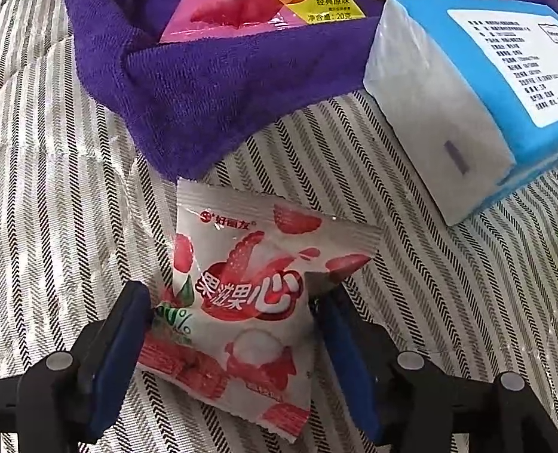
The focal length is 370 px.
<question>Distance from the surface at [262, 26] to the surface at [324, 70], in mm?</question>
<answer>41</answer>
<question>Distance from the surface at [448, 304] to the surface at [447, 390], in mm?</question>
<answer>75</answer>
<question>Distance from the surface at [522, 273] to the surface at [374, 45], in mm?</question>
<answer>129</answer>
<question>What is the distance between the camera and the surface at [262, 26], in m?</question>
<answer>0.164</answer>
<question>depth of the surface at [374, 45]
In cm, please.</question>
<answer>15.1</answer>
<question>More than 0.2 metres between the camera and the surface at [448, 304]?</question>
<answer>no</answer>
